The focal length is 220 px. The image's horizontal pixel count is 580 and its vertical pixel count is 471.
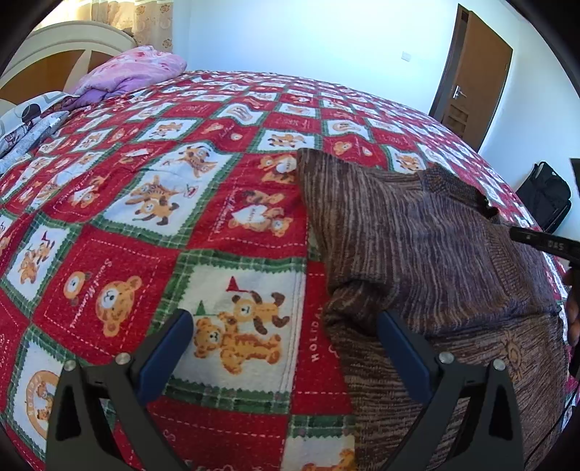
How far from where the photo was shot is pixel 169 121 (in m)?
0.28

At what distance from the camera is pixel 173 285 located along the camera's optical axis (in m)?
0.12

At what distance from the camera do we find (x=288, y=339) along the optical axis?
0.11 metres

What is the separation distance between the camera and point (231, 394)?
86mm

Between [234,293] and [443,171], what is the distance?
0.939ft

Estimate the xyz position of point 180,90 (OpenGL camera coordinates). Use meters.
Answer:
(-0.303, 0.463, -0.479)

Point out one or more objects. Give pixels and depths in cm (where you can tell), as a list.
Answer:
- brown knit sweater (417, 231): 15.0 cm
- bedspread (152, 224): 14.6 cm
- black bag (547, 195)

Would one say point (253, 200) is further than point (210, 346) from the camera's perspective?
Yes

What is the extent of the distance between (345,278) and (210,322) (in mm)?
77

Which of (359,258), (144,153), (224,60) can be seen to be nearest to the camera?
(359,258)

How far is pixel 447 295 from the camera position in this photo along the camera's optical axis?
0.12 metres

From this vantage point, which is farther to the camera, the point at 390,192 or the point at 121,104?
the point at 121,104

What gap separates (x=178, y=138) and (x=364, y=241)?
0.26m

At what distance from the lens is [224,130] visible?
27.2 cm

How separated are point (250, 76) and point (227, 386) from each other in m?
1.00

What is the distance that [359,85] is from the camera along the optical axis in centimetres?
156.0

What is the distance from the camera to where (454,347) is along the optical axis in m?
0.10

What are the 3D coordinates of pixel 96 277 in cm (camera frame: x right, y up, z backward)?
(-12.2, -2.0, -10.5)
